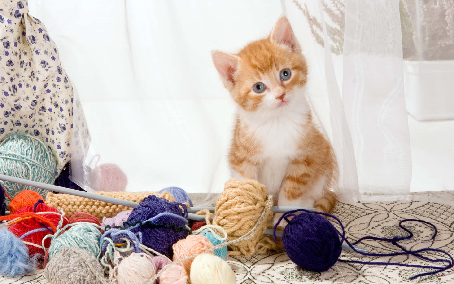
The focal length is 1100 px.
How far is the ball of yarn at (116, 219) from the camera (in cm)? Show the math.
Endpoints: (101, 222), (129, 214)
Real size ≈ 3.0 cm
Size in pixels = √((129 − 101)² + (222 − 214)²) = 29 px
Distance = focal length × real size ÷ size in pixels = 1100 × 3.0 ÷ 29 = 113.8 cm
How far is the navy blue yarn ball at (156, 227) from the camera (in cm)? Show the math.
Endpoints: (136, 206), (184, 238)
Real size ≈ 5.6 cm
Size in pixels = √((184 − 136)² + (238 − 206)²) = 58 px
Distance = focal length × real size ÷ size in pixels = 1100 × 5.6 ÷ 58 = 106.2 cm
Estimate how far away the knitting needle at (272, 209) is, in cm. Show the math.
Endpoints: (188, 209), (314, 208)
Real size ≈ 12.7 cm
Size in pixels = √((314 − 188)² + (209 − 208)²) = 126 px
Distance = focal length × real size ÷ size in pixels = 1100 × 12.7 ÷ 126 = 110.9 cm
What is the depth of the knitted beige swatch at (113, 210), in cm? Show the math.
Endpoints: (46, 203), (175, 200)
Real size ≈ 13.3 cm
Size in pixels = √((175 − 46)² + (203 − 200)²) = 129 px
Distance = focal length × real size ÷ size in pixels = 1100 × 13.3 ÷ 129 = 113.4 cm
